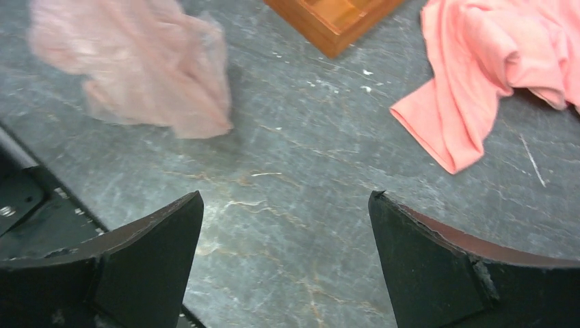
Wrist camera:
How far does the cloth at (502,44) sit to either side of the jaws? Answer: My estimate is 241mm right.
Let me know the depth of the cloth at (502,44). Answer: Close to 328mm.
